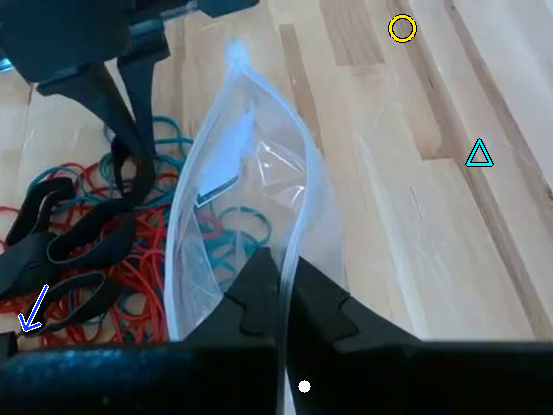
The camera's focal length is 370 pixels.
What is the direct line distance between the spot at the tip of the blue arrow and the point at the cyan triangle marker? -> 0.333m.
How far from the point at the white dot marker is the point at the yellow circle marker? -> 0.366m.
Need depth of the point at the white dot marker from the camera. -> 0.075m.
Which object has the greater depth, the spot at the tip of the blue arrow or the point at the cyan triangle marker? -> The point at the cyan triangle marker.
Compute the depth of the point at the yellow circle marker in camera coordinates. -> 0.359m.
